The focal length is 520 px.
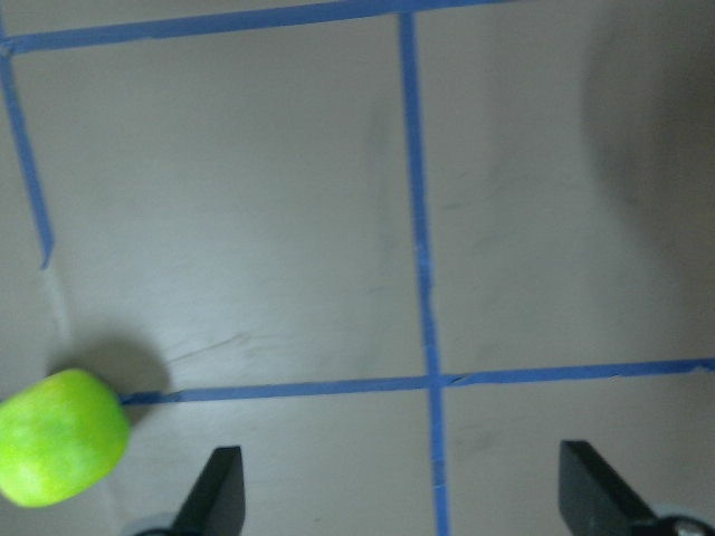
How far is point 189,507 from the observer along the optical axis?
113mm

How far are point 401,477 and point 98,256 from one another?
0.256 meters

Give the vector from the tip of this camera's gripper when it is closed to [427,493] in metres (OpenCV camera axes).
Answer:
(0.037, 0.104, 0.214)

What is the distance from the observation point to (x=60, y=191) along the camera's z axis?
327mm

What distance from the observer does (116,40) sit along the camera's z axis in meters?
0.302

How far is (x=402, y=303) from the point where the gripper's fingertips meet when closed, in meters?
0.181

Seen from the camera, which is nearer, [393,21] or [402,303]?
[393,21]

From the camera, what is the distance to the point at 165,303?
1.127 feet

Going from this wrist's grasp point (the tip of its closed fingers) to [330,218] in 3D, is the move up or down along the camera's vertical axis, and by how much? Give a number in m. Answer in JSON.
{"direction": "up", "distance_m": 0.089}

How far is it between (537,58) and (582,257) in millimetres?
123

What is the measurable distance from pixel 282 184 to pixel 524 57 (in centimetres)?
15.9

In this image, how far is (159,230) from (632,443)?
34.9 centimetres

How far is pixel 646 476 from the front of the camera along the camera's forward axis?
1.197ft

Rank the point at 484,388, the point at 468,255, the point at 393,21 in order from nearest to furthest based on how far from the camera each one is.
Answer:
the point at 393,21 < the point at 468,255 < the point at 484,388

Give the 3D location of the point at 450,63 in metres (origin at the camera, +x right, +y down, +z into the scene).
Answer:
(0.052, -0.118, 0.298)

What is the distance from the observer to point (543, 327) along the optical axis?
33.8 cm

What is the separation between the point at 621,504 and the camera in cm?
11.1

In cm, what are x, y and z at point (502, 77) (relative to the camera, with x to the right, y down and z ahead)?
(8.2, -11.0, 29.9)

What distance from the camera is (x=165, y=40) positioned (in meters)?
0.301

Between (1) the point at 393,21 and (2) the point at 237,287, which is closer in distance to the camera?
(1) the point at 393,21

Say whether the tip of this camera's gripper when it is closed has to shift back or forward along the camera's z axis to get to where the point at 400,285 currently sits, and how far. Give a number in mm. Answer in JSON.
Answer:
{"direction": "forward", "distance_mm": 174}

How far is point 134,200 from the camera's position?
0.326m

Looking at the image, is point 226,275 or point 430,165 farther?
point 226,275

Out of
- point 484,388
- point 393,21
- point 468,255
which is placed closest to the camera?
point 393,21

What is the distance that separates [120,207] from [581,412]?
1.091 feet

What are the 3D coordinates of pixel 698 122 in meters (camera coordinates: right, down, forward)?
(0.198, -0.085, 0.302)

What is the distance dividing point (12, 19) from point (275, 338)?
9.69 inches
